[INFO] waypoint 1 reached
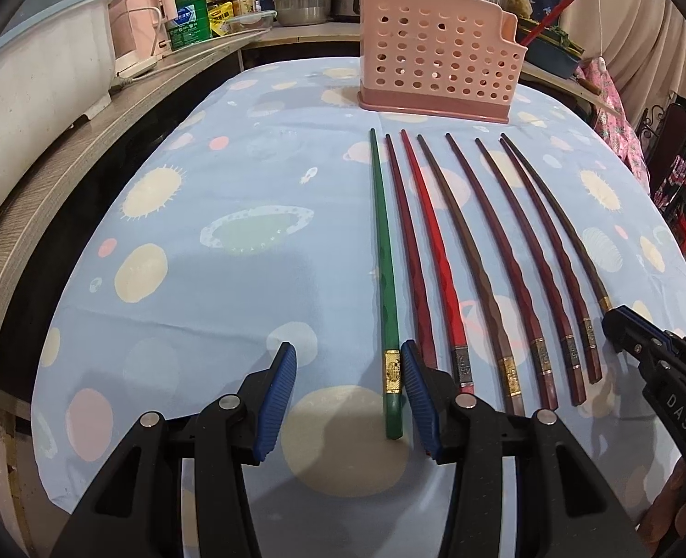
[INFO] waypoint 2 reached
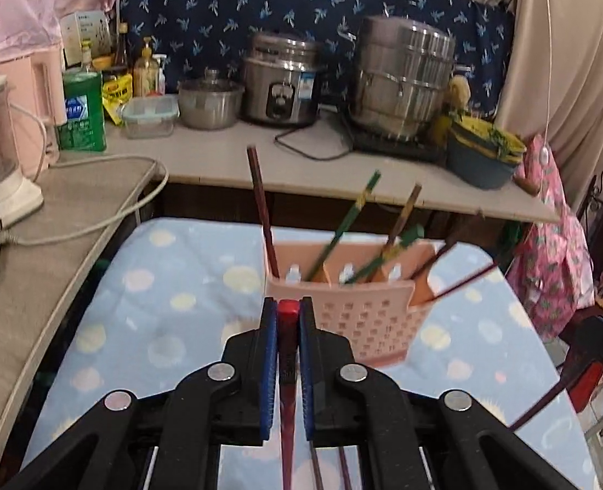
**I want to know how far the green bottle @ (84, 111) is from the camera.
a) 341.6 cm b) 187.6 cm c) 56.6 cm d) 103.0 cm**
c)

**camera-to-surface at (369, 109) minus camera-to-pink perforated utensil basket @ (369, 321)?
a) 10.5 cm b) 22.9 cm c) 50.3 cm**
c)

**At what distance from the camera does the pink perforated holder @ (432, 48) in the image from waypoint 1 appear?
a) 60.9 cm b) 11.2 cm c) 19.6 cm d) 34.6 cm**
c)

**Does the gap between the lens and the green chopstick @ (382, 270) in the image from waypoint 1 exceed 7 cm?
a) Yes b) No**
a)

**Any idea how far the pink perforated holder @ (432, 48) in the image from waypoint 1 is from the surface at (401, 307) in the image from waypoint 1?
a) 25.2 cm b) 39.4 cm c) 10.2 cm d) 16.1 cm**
a)

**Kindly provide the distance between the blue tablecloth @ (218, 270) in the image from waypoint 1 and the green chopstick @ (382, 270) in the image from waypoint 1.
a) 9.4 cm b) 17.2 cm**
a)

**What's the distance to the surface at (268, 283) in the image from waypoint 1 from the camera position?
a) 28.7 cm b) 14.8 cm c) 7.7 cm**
b)

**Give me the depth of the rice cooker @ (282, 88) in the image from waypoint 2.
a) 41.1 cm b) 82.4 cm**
b)

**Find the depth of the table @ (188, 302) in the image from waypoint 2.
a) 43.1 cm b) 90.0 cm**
a)

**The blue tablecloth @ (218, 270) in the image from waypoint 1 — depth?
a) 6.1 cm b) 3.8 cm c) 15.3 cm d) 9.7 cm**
c)

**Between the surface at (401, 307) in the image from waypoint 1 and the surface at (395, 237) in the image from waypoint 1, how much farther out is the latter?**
2.5 cm

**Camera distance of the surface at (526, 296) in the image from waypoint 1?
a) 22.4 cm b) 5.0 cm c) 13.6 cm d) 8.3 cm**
c)

